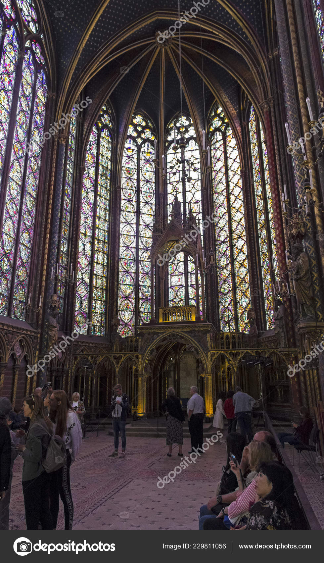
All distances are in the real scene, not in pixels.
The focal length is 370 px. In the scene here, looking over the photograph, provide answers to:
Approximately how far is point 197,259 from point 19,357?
7.95 metres

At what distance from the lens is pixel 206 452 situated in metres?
8.63

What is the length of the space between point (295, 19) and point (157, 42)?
39.6 feet

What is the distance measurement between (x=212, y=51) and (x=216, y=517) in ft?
74.0

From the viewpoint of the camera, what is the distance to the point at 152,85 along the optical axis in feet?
74.4

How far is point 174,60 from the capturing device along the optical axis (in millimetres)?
20828

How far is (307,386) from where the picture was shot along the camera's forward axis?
10.6 meters

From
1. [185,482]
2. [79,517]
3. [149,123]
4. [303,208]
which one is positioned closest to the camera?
[79,517]

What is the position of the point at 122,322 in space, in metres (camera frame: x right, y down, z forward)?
(-2.07, 2.15, 19.56)

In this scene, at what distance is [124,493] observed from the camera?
5258 millimetres

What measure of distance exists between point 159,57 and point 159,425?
1999 centimetres

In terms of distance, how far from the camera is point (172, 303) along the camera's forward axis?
20.2m

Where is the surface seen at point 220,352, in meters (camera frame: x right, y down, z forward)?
(2.16, 2.64, 13.82)

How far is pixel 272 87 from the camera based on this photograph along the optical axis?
51.0 feet

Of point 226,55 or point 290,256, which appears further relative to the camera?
point 226,55

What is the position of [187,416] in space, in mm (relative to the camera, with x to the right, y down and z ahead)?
(1054, 5663, 15578)

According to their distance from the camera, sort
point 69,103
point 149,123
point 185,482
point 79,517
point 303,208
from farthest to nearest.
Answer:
point 149,123, point 69,103, point 303,208, point 185,482, point 79,517

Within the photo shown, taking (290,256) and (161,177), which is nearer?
(290,256)

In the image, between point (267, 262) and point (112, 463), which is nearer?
point (112, 463)

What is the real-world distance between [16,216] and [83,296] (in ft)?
19.4

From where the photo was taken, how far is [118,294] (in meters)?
19.9

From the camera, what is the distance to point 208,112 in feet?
74.1

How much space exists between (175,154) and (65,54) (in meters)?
7.79
